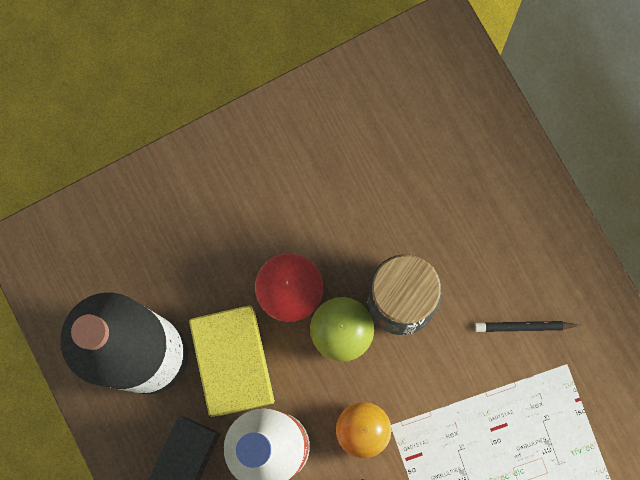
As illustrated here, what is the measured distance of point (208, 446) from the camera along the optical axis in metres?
1.254

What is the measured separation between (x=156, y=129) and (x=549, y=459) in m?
0.994

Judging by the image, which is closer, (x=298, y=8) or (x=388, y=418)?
(x=388, y=418)

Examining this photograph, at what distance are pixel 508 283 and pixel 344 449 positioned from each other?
0.871 feet

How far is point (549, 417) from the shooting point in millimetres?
1301

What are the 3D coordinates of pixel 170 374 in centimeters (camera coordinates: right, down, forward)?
(-16.0, 14.4, 124.6)

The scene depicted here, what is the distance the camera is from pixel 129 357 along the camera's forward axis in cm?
106.9

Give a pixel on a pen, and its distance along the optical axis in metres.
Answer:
(523, 326), 1.308 metres

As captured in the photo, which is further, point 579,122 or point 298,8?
point 298,8

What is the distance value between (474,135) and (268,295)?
1.018 feet

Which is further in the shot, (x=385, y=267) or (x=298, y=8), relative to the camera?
(x=298, y=8)

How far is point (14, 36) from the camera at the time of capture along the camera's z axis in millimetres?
2043

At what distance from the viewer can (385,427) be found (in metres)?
1.258

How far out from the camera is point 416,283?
3.953ft

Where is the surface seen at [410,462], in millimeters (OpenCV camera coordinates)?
(101, 247, 1297)

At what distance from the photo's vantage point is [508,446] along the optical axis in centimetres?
129.7

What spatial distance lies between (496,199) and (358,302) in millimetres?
206

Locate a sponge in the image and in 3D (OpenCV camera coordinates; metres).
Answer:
(231,361), at (-0.097, 0.134, 1.283)

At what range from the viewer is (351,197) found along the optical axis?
1348 millimetres
